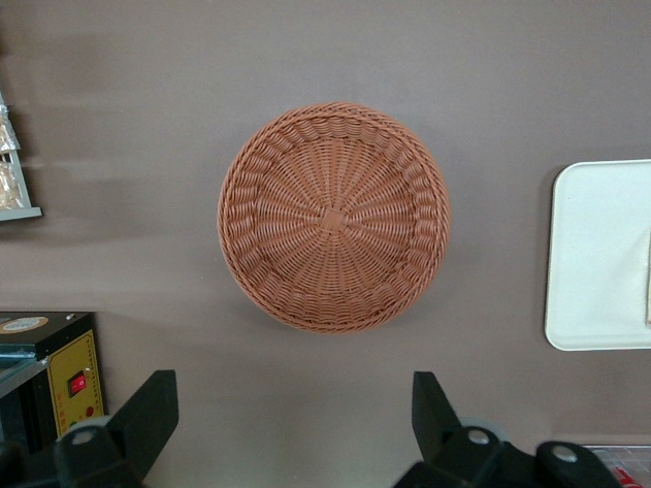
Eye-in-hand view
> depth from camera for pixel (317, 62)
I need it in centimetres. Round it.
It's roughly 52 centimetres from the lens.
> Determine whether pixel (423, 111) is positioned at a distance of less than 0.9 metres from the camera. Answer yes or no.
Yes.
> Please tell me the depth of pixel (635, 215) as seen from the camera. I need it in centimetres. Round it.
Roughly 54 centimetres.
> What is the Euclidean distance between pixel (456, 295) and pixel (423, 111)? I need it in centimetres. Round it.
The distance is about 26 centimetres.
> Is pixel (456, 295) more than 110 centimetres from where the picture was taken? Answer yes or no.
No.
